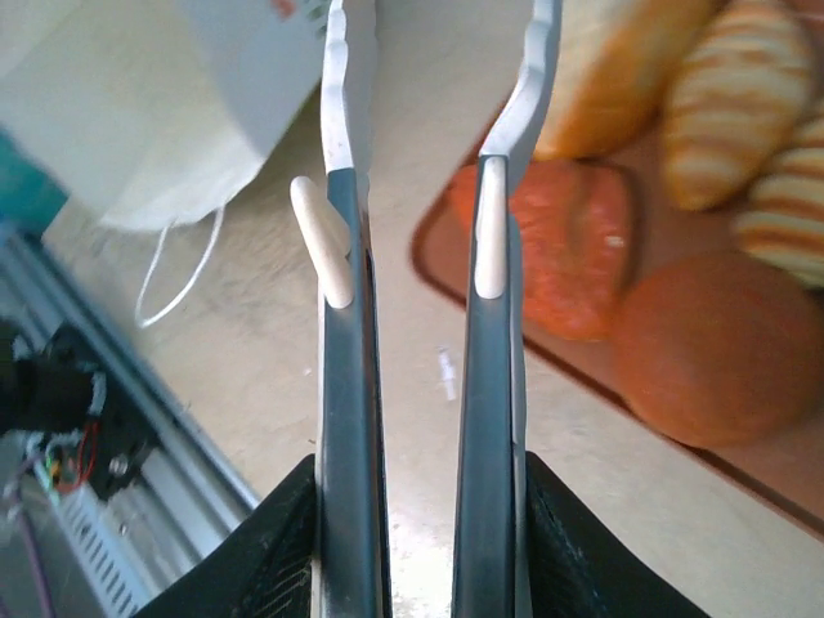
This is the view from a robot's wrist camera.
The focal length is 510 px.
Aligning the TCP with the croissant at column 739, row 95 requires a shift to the right.
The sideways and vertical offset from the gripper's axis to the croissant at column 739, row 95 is 16.6 centimetres right and 5.0 centimetres up.
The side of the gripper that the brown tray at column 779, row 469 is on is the right.
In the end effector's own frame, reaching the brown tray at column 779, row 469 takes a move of 17.3 centimetres right, 10.6 centimetres down and 10.8 centimetres forward.
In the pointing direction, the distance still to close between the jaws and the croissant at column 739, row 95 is 21.3 centimetres.
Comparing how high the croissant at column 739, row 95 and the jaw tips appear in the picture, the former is higher.
